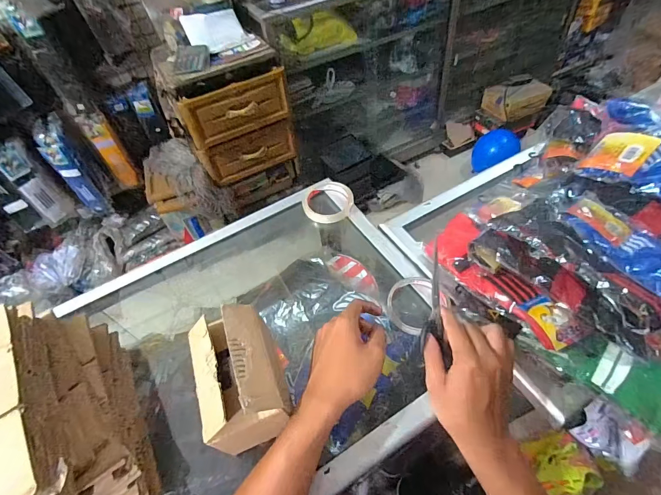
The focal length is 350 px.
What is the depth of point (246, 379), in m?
0.366
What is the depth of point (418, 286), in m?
0.492
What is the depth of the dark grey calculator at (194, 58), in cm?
127.7
